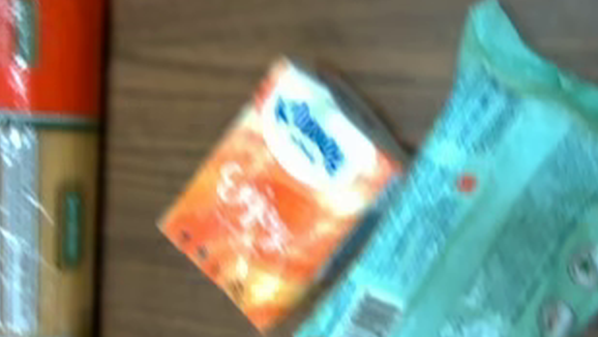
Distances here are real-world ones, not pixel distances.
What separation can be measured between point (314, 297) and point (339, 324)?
0.026 meters

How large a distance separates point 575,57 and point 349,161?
0.075 m

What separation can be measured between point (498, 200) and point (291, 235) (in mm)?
63

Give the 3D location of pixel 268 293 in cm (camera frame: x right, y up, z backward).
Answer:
(-0.9, -4.0, -19.9)

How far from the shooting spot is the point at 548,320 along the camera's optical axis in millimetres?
168

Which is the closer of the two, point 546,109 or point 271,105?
point 546,109

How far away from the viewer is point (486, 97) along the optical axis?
165 millimetres

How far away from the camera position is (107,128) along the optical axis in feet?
0.830

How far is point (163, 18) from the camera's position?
23.8 cm

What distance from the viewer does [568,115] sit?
15.7 centimetres

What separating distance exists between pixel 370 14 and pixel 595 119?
0.267 feet

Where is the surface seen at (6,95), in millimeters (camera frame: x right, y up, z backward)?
(-99, 25, -228)

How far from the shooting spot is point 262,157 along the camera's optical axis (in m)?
0.197

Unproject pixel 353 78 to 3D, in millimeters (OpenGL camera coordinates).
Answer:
(19, 30, -210)

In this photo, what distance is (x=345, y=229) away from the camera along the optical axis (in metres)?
0.189

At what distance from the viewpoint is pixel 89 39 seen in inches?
9.33

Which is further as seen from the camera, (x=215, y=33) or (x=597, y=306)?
(x=215, y=33)

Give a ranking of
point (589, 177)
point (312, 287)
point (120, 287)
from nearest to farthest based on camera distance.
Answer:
point (589, 177) → point (312, 287) → point (120, 287)

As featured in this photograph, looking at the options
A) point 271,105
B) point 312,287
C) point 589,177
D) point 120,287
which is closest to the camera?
point 589,177

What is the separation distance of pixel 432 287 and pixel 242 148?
7.2cm

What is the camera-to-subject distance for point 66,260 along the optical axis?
9.56 inches

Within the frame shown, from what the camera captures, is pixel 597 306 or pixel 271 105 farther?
pixel 271 105

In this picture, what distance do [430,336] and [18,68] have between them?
0.165m
